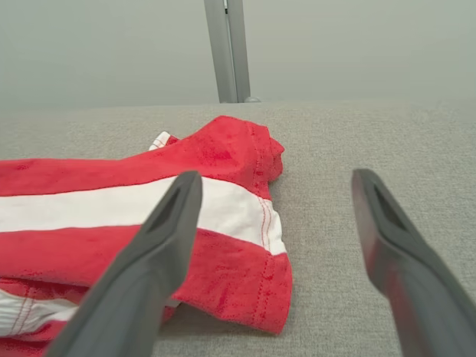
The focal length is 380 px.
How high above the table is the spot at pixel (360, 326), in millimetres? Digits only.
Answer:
0
